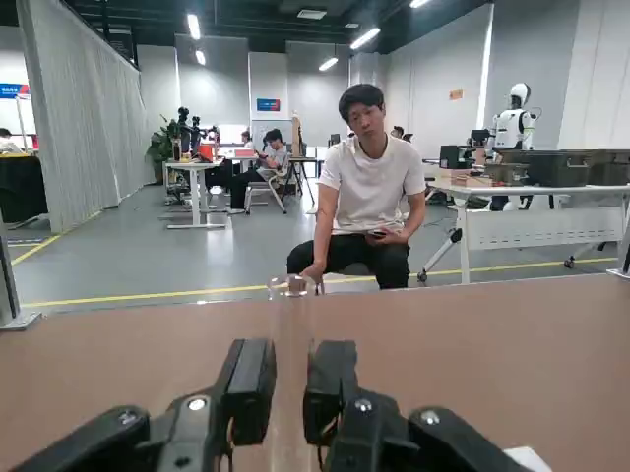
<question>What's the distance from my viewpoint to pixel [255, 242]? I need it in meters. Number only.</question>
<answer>3.85</answer>
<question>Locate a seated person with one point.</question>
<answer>[366, 202]</answer>
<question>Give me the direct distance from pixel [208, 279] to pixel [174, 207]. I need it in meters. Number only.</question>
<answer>3.06</answer>
